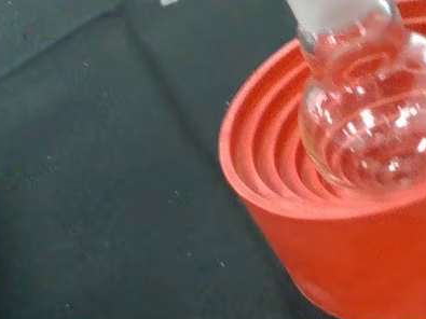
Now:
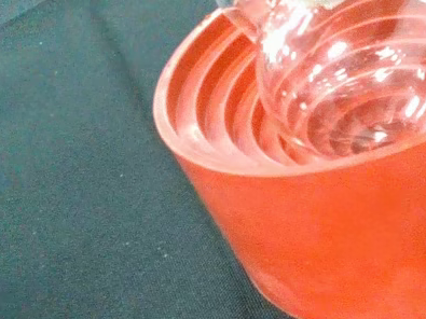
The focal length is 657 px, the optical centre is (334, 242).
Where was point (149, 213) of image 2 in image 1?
[204, 227]
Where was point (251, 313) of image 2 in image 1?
[298, 312]
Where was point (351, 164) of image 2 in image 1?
[380, 211]
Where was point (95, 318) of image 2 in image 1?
[169, 317]
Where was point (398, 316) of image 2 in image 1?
[417, 315]
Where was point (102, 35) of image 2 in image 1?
[145, 58]
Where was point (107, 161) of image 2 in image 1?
[163, 179]
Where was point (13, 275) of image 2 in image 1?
[94, 281]
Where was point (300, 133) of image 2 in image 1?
[336, 172]
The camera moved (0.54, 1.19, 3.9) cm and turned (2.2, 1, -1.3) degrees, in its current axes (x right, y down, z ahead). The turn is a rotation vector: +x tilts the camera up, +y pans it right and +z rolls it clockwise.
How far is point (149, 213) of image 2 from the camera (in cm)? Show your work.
Same point in image 1: (204, 227)
Lens distortion: small
Corrected for the turn = (204, 227) rotated by (-2.2, -1, 1.3) degrees = (192, 249)
Shift in x = 192 − 149 = 43 px
Pixels from centre = 192 − 334 = -142 px
Depth = (focal length × move right − pixels from centre × move ahead) / shift = (657 × 0.54 − (-142) × 3.9) / 43 = (354.78 − (-553.8)) / 43 = 908.58 / 43 = 21.1 cm
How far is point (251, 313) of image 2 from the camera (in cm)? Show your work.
Same point in image 1: (298, 312)
Lens distortion: small
Corrected for the turn = (298, 312) rotated by (-2.2, -1, 1.3) degrees = (284, 337)
Shift in x = 284 − 251 = 33 px
Pixels from centre = 284 − 334 = -50 px
Depth = (focal length × move right − pixels from centre × move ahead) / shift = (657 × 0.54 − (-50) × 3.9) / 33 = (354.78 − (-195)) / 33 = 549.78 / 33 = 16.7 cm
